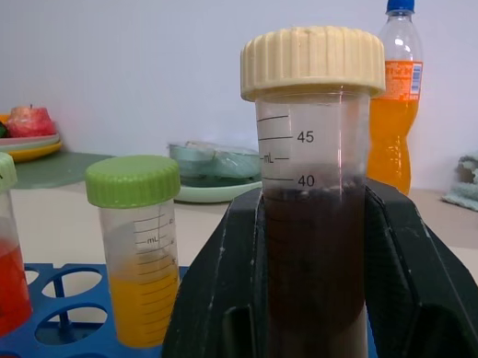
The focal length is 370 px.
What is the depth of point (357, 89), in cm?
7.9
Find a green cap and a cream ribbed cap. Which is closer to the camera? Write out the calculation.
Green cap: at (133, 181), depth ~ 12.9 cm
Cream ribbed cap: at (313, 63), depth ~ 7.3 cm
Compare the depths: 7.3 < 12.9
Answer: cream ribbed cap
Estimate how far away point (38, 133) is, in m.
0.670
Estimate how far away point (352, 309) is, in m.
0.085
